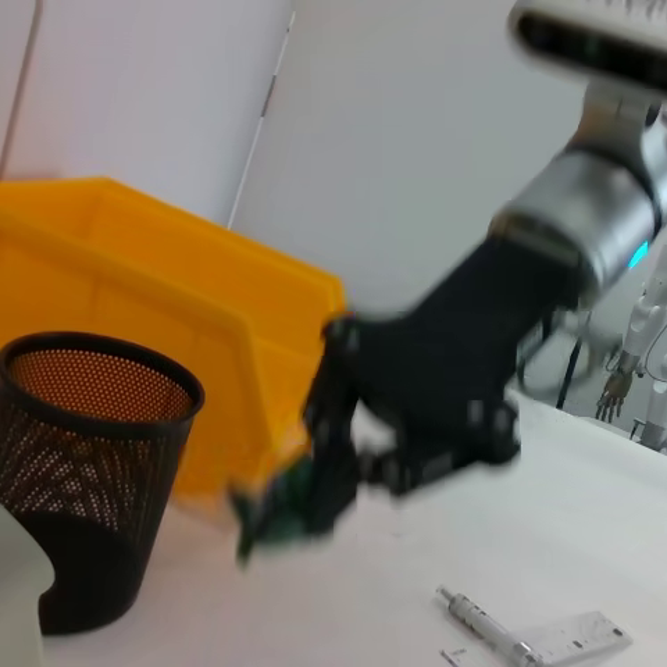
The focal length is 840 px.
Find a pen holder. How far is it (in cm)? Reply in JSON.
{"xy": [91, 474], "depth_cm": 33.5}
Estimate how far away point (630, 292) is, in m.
2.785
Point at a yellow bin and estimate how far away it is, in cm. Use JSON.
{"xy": [168, 320], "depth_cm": 44.9}
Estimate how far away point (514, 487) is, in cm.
66.1
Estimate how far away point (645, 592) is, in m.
0.581
